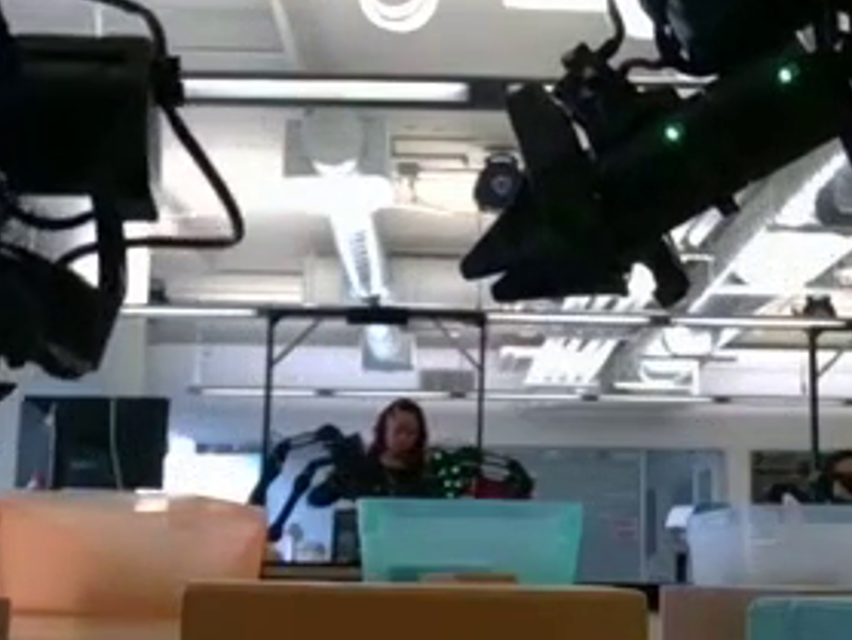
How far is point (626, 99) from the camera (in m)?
0.533
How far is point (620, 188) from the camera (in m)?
0.522
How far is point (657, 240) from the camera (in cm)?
54.4
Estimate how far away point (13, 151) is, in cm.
40.7
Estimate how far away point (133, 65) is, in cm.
42.0
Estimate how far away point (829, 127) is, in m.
0.491
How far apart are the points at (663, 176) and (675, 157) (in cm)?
1.1
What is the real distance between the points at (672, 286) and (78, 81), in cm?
34.3
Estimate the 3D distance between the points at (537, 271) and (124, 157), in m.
0.258
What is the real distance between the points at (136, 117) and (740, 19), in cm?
30.0
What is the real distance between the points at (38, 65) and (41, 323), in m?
0.124
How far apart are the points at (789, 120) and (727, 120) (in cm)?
2.9
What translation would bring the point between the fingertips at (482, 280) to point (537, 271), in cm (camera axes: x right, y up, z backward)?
3.3, 0.6, -0.2
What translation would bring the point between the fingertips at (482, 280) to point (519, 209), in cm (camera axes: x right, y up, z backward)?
1.8, 3.1, 4.2
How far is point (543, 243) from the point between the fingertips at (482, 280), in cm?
7.0
